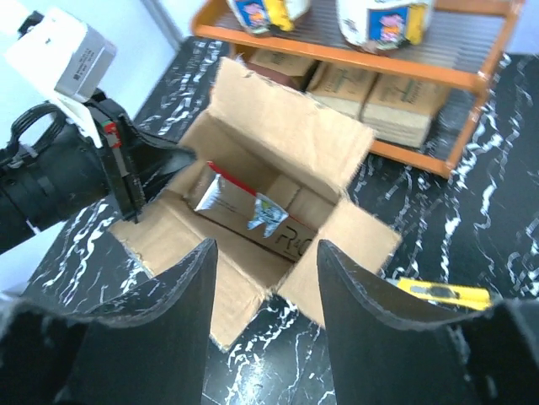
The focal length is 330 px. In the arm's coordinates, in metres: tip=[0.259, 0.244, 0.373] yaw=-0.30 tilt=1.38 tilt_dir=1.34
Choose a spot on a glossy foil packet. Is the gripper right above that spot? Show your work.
Glossy foil packet: at (375, 25)
Where the gripper would land: (356, 338)
Error right in the picture ~ 0.086 m
Error up in the picture ~ 0.337 m
Picture right, in the arm's axes = (cos(yaw), sin(yaw)) = (cos(-0.30), sin(-0.30)) = (0.955, -0.296)
Picture up, in the arm's axes = (-sin(yaw), cos(yaw)) = (0.296, 0.955)
Move = error right * picture right + error up * picture up = 0.086 * (0.955, -0.296) + 0.337 * (0.296, 0.955) = (0.182, 0.296) m
Target = tip + move = (0.259, 0.244) + (0.182, 0.296) = (0.441, 0.540) m
Distance to move = sqrt(0.182**2 + 0.296**2) = 0.347 m
Lined up (within 0.02 m)? 0.347 >= 0.02, so no
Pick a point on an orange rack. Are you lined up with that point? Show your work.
Orange rack: at (468, 34)
Where the gripper would land: (356, 338)
Error right in the picture ~ 0.202 m
Error up in the picture ~ 0.342 m
Picture right, in the arm's axes = (cos(yaw), sin(yaw)) = (cos(-0.30), sin(-0.30)) = (0.955, -0.296)
Picture up, in the arm's axes = (-sin(yaw), cos(yaw)) = (0.296, 0.955)
Move = error right * picture right + error up * picture up = 0.202 * (0.955, -0.296) + 0.342 * (0.296, 0.955) = (0.294, 0.267) m
Target = tip + move = (0.259, 0.244) + (0.294, 0.267) = (0.553, 0.511) m
Distance to move = sqrt(0.294**2 + 0.267**2) = 0.397 m
Lined up (within 0.02 m)? 0.397 >= 0.02, so no
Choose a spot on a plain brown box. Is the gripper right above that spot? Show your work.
Plain brown box: at (263, 131)
Where the gripper would land: (356, 338)
Error right in the picture ~ -0.033 m
Error up in the picture ~ 0.141 m
Picture right, in the arm's axes = (cos(yaw), sin(yaw)) = (cos(-0.30), sin(-0.30)) = (0.955, -0.296)
Picture up, in the arm's axes = (-sin(yaw), cos(yaw)) = (0.296, 0.955)
Move = error right * picture right + error up * picture up = -0.033 * (0.955, -0.296) + 0.141 * (0.296, 0.955) = (0.010, 0.144) m
Target = tip + move = (0.259, 0.244) + (0.010, 0.144) = (0.269, 0.388) m
Distance to move = sqrt(0.010**2 + 0.144**2) = 0.144 m
Lined up (within 0.02 m)? 0.144 >= 0.02, so no
